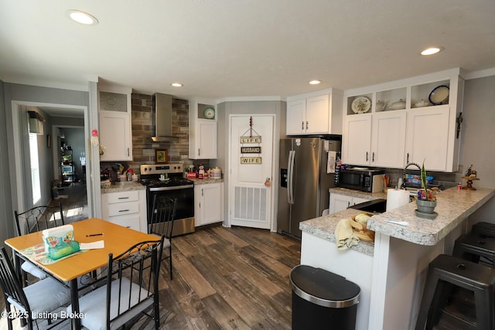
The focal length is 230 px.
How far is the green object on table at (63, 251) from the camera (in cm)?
158.6
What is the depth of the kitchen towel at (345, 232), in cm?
143.9
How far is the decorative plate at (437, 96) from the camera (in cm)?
276.2
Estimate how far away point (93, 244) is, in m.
1.784
